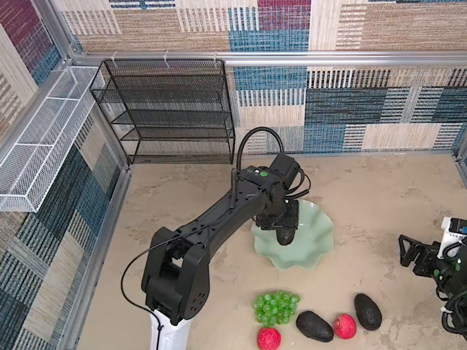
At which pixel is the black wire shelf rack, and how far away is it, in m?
(178, 110), 1.123 m
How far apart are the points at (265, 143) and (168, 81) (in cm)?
37.4
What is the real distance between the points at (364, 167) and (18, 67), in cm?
98.6
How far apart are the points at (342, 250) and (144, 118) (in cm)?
74.8
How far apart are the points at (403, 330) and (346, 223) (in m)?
0.326
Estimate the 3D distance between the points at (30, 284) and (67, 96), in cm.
47.3
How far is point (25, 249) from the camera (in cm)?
78.5
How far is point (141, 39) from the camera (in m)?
0.929
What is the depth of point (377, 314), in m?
0.837
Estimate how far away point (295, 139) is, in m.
1.226
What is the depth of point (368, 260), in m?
0.995
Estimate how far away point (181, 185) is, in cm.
116.4
